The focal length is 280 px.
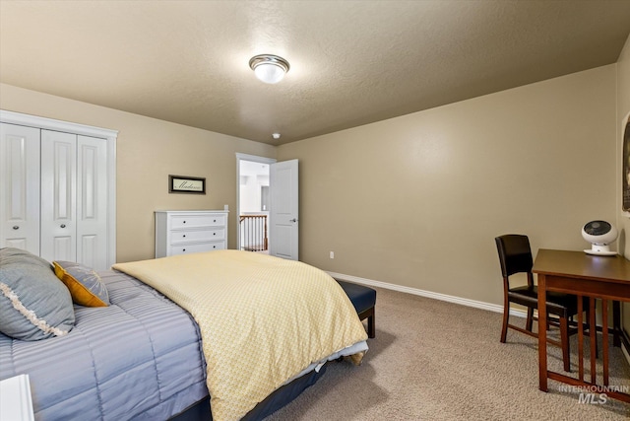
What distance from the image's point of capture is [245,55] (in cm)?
228

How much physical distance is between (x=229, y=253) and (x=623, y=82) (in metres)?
3.64

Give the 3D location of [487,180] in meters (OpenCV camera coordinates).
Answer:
(1.93, -0.33, 3.10)

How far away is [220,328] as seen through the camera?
50.4 inches

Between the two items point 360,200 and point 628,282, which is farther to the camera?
point 360,200

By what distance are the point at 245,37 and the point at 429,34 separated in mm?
1339

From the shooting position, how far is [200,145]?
4.39 meters

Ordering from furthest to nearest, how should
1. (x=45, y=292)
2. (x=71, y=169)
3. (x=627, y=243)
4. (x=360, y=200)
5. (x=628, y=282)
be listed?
1. (x=360, y=200)
2. (x=71, y=169)
3. (x=627, y=243)
4. (x=628, y=282)
5. (x=45, y=292)

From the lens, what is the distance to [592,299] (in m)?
1.59

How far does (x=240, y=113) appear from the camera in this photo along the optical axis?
3676 mm

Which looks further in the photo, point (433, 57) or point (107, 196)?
point (107, 196)

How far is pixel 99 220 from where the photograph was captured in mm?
3426

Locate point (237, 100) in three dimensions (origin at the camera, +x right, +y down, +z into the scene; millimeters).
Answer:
(-894, -1276, 3207)

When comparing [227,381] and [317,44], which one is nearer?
[227,381]

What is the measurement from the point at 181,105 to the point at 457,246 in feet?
12.3

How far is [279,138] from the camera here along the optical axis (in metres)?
4.93

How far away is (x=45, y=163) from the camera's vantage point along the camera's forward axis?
3043 mm

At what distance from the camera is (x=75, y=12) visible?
1794 millimetres

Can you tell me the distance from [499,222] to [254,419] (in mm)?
2987

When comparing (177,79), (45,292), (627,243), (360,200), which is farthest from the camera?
(360,200)

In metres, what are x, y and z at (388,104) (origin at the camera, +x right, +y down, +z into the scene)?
(0.88, -1.27, 3.32)

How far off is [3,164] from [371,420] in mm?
4043

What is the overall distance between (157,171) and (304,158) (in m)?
2.37
